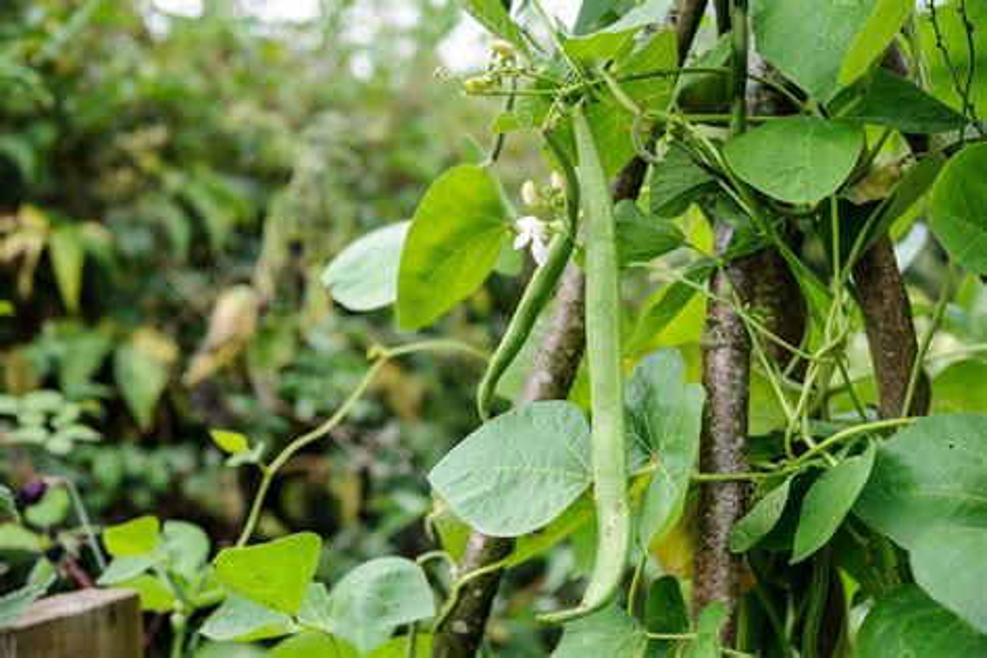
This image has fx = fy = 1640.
Which is greater in size, the long runner bean pod @ (602, 382) or the broad green leaf @ (665, 436)? Answer: the long runner bean pod
